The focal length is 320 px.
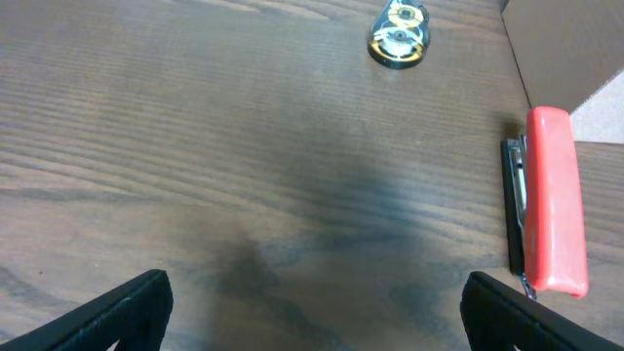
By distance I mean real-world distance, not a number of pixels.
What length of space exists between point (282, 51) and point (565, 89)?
0.639ft

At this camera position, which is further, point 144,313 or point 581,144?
point 581,144

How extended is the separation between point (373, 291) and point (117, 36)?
10.77 inches

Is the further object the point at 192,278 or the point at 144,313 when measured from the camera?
the point at 192,278

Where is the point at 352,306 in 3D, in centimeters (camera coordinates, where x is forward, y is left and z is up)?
(16.5, -2.0, -6.8)

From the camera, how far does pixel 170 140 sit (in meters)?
0.21

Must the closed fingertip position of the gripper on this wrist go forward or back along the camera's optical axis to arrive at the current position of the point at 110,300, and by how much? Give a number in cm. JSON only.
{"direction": "back", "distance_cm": 2.3}

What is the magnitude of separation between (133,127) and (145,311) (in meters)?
0.17

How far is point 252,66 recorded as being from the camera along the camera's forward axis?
0.24 metres

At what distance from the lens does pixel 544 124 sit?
17.3 cm

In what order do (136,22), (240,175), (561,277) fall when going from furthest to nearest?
1. (136,22)
2. (240,175)
3. (561,277)

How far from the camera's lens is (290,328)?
16.0 centimetres

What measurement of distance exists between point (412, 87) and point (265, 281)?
0.560 feet

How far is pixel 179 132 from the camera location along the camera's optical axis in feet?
0.70

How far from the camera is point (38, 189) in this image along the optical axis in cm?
19.2

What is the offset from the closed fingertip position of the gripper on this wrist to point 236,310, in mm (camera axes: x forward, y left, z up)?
(68, 39, -36)

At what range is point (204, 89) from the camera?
231 mm

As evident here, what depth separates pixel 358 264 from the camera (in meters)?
0.17

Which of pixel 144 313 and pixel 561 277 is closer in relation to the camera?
pixel 144 313

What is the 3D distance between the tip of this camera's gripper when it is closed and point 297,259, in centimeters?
8.2

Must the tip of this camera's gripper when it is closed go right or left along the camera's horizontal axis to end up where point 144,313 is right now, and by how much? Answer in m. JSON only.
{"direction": "left", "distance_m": 0.044}

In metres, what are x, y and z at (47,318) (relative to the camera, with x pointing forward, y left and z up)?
(0.160, 0.136, -0.073)

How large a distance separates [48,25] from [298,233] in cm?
27.5

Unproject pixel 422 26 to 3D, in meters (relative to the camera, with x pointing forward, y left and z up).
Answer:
(0.246, -0.085, 0.117)

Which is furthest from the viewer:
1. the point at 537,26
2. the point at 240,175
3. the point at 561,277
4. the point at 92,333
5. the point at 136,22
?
the point at 136,22

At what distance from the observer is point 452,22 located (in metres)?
0.27
